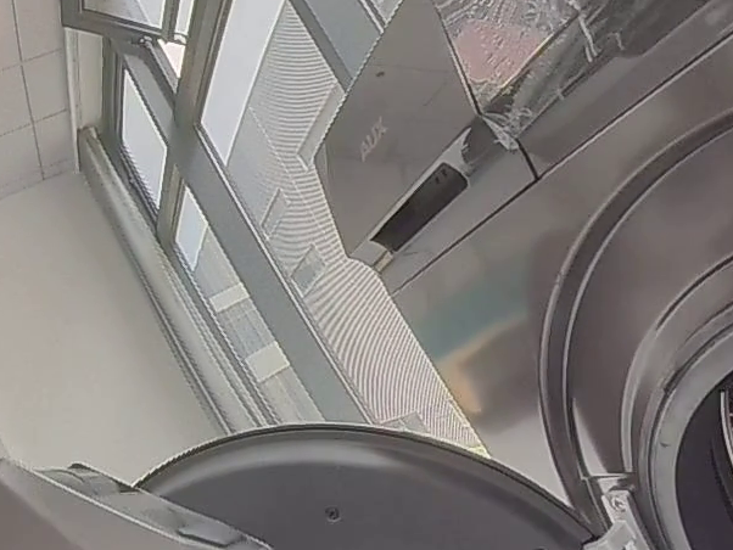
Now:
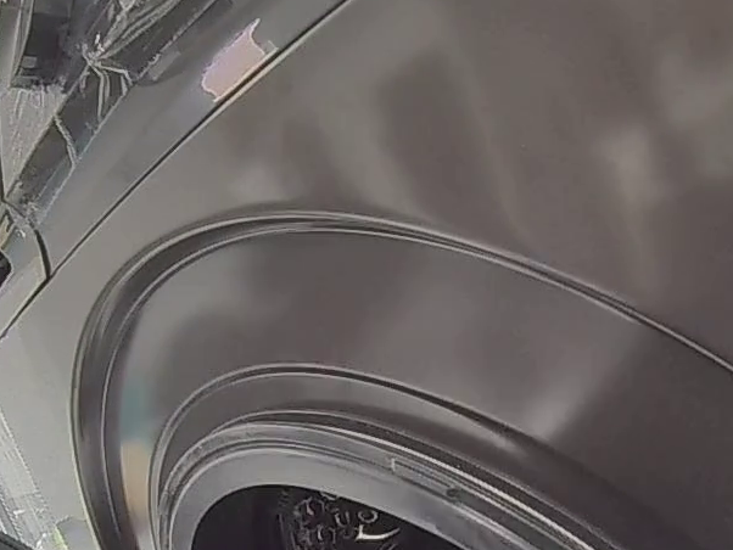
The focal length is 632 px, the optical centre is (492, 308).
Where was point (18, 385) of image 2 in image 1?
[455, 301]
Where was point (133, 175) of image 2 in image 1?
[687, 53]
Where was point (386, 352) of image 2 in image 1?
out of view
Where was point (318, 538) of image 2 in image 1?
out of view
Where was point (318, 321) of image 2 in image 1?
out of view
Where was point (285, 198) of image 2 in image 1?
out of view
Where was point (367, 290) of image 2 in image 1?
out of view
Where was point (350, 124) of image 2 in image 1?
out of view
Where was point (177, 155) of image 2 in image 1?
out of view
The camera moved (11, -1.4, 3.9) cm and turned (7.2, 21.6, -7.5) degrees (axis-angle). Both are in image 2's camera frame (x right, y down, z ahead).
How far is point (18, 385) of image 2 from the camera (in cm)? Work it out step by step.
Same point in image 1: (455, 301)
Lens distortion: too large to triangulate
Depth ≈ 32.0 cm
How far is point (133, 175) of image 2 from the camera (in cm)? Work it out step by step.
Same point in image 1: (687, 53)
Lens distortion: too large to triangulate
Depth ≈ 18.5 cm
